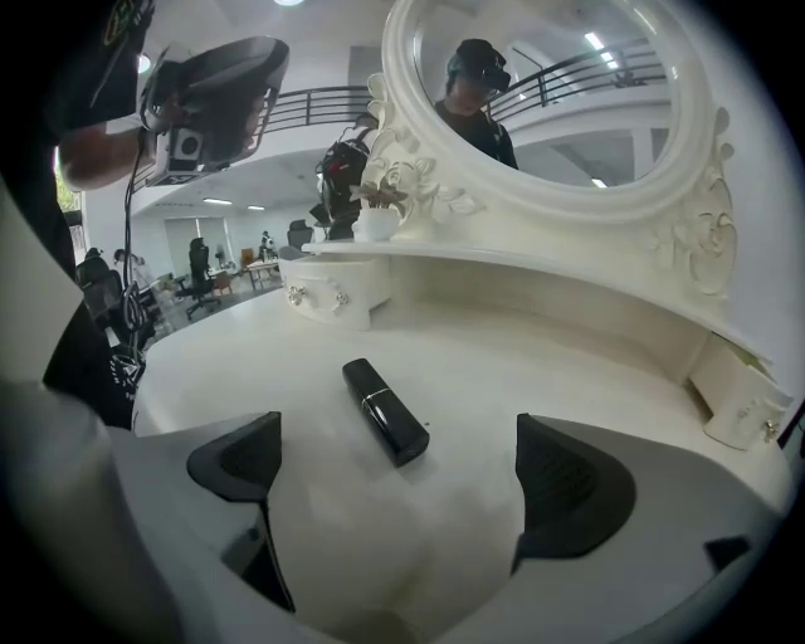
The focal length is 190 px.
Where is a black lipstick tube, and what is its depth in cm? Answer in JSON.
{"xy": [398, 430], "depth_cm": 9.9}
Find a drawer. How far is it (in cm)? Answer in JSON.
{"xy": [333, 289], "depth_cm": 20.5}
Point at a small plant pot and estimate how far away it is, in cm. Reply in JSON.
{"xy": [375, 224], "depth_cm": 25.6}
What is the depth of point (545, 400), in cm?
12.6
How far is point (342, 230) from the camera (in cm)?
100.4
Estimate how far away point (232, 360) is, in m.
0.169
